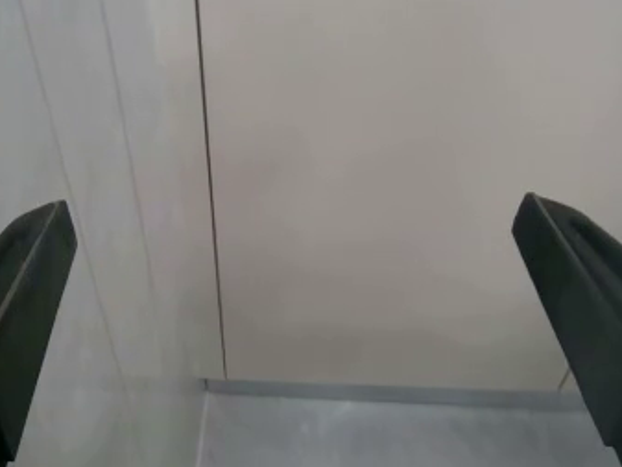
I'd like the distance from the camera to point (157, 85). 18.1 inches
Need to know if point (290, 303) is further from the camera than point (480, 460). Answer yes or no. No
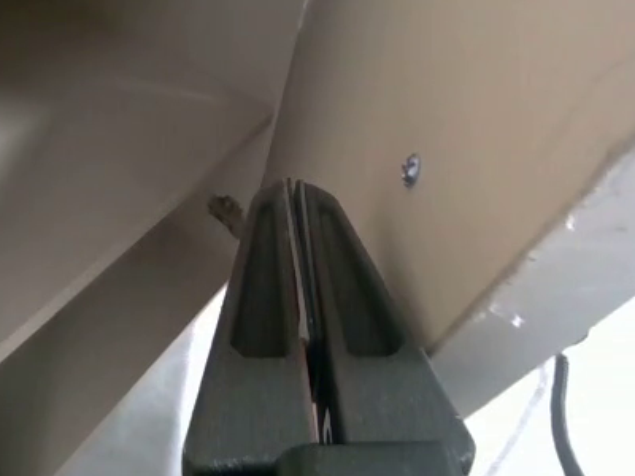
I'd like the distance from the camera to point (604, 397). 31.1 inches
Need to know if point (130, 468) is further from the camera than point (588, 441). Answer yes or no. No
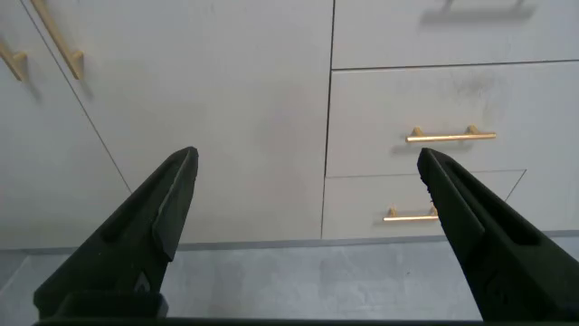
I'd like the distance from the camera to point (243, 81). 18.4 inches
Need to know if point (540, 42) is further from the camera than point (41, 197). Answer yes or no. No
